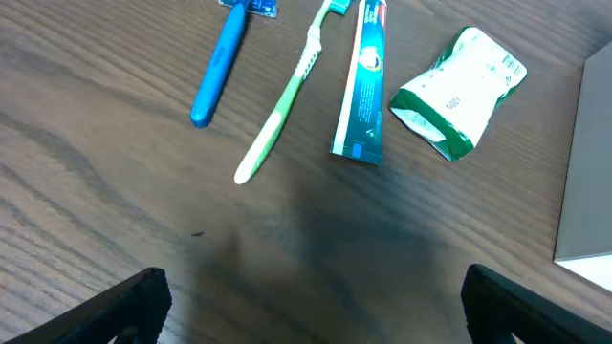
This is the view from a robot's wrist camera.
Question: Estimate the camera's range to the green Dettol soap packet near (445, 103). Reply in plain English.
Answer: Looking through the camera, the green Dettol soap packet near (445, 103) is about 0.183 metres away.

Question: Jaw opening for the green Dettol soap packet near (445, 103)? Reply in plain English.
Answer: The green Dettol soap packet near (445, 103) measures 0.046 metres across.

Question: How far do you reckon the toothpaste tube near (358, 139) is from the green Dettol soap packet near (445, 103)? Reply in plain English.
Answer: Between the toothpaste tube near (358, 139) and the green Dettol soap packet near (445, 103), the distance is 0.055 metres.

